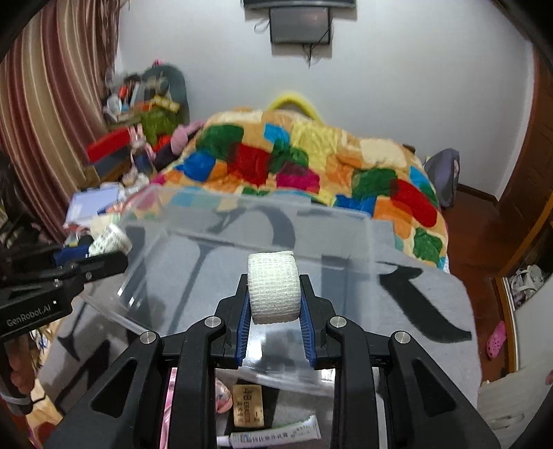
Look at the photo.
Q: farther from camera: the white gauze roll @ (x=273, y=278) or the patchwork quilt @ (x=260, y=153)? Answer in JSON.
A: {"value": "patchwork quilt"}
Q: how wide the white gauze roll @ (x=273, y=278) is? I need it in centimetres. Answer in JSON.
A: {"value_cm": 2.5}
Q: Between the white gauze roll @ (x=273, y=278) and the patchwork quilt @ (x=260, y=153), how far is it? I need it in centimetres. Answer in JSON.
A: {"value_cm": 60.1}
Q: From the image, estimate how long the white gauze roll @ (x=273, y=278) really is. I need it in centimetres. Answer in JSON.
A: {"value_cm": 3.7}
